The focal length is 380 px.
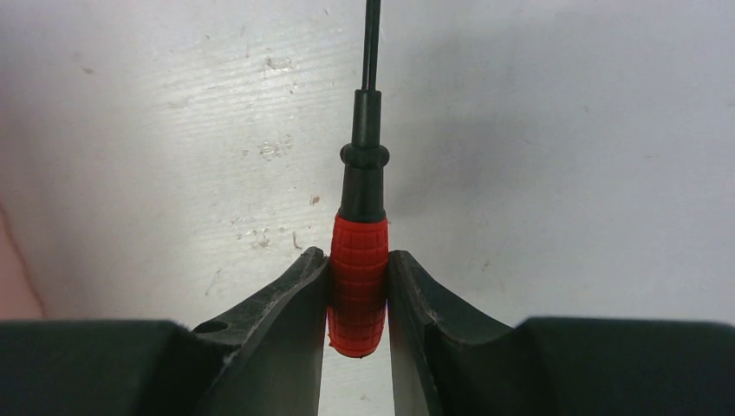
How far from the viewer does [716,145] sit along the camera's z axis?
199mm

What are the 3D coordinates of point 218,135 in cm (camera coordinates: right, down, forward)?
(-7.7, -3.8, 19.8)

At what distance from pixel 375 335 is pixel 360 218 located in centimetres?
4.7

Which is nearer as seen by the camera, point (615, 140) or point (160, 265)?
point (615, 140)

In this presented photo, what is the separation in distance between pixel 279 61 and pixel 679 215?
0.236 m

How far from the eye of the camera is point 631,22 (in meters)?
0.181

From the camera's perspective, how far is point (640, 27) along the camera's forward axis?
0.594 ft

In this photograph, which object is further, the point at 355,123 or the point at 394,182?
the point at 394,182

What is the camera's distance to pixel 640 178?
0.205m

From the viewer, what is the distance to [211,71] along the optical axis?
188 millimetres

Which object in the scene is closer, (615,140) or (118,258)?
(615,140)

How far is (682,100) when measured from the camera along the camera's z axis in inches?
7.56

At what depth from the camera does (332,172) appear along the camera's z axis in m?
0.204

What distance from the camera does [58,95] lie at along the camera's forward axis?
192 millimetres

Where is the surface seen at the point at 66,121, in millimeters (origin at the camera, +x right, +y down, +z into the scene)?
(-157, -45, 196)

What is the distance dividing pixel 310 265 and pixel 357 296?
0.023 m

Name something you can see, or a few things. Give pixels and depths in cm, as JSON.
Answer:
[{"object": "screwdriver", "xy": [360, 260], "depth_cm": 12.9}]

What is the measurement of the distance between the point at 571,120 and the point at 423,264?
111mm
